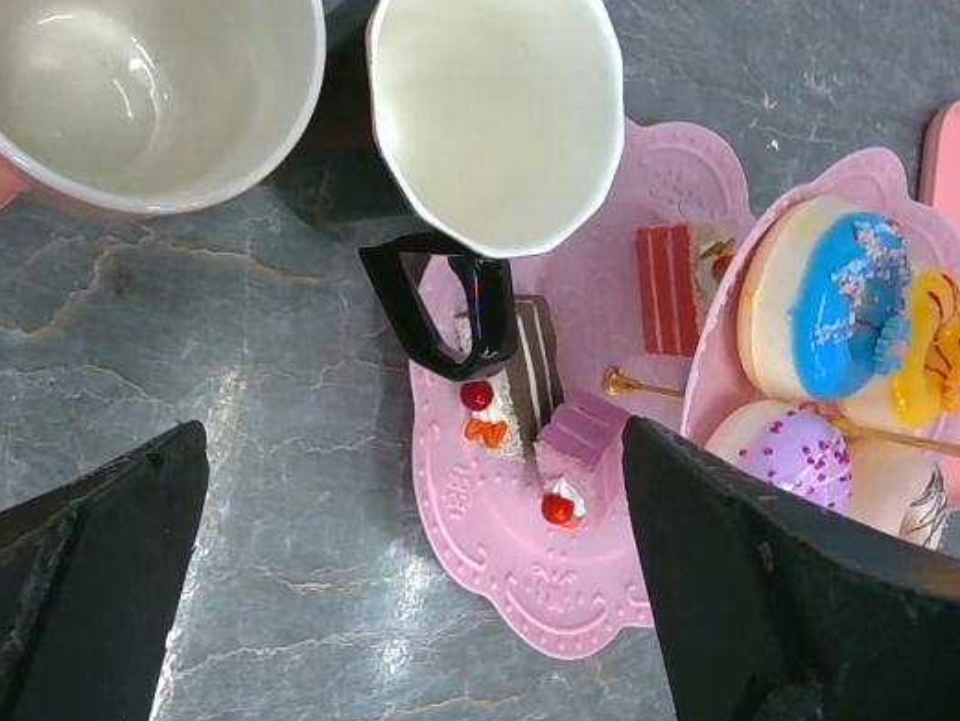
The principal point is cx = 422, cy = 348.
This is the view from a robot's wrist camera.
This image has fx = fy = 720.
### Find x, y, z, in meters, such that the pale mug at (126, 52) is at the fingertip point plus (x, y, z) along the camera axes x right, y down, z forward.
-0.094, -0.115, 0.083

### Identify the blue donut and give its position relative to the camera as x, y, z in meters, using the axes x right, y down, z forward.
0.132, -0.015, 0.221

